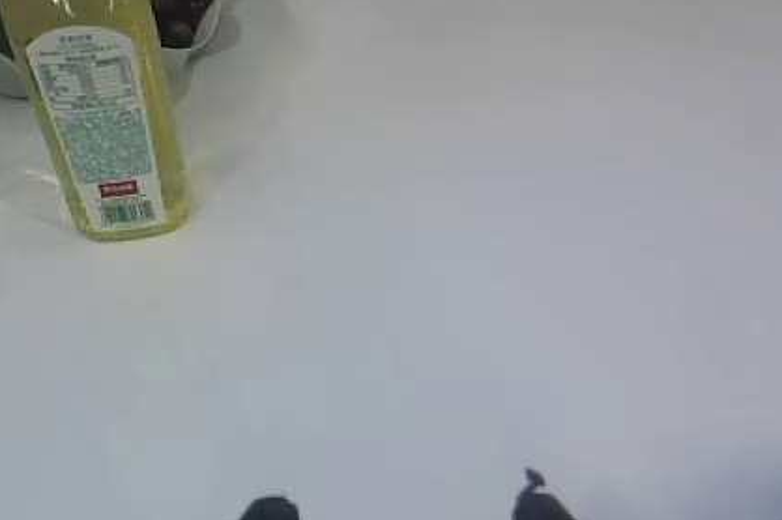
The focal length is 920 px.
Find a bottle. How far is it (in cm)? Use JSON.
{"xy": [79, 23], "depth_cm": 38.2}
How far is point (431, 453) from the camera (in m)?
0.40
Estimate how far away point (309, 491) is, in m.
0.39
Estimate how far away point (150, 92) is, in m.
0.42
